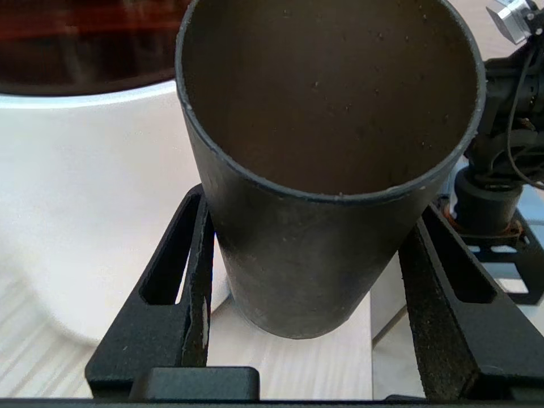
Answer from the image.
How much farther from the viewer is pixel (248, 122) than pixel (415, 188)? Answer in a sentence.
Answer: In this image, pixel (248, 122) is behind pixel (415, 188) by roughly 2.9 inches.
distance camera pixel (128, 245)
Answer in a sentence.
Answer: The estimated depth of pixel (128, 245) from the camera is 10.0 inches.
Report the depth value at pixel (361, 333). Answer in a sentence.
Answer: The range from the camera to pixel (361, 333) is 14.4 inches.
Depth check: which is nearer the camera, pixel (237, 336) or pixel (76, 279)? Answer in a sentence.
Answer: Comparing pixel (237, 336) with pixel (76, 279), the nearer to the camera is pixel (76, 279).
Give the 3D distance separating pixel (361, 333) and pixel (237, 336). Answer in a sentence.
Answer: Taking depth into account, pixel (361, 333) and pixel (237, 336) are 4.8 inches apart.
